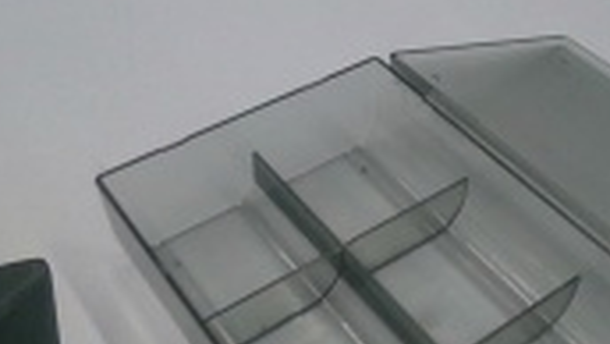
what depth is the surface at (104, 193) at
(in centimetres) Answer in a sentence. The z-distance from the camera to the surface at (104, 193) is 26.2 cm.
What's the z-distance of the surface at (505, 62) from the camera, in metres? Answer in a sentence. Seen from the camera, the surface at (505, 62) lies at a depth of 0.389 m.
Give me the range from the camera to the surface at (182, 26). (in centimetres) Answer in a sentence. Seen from the camera, the surface at (182, 26) lies at a depth of 41.4 cm.
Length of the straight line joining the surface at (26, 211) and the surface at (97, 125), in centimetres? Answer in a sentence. Taking depth into account, the surface at (26, 211) and the surface at (97, 125) are 5.6 cm apart.
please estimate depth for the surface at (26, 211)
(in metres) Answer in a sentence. From where the picture was taken, the surface at (26, 211) is about 0.321 m away.
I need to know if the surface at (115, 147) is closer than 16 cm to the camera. no
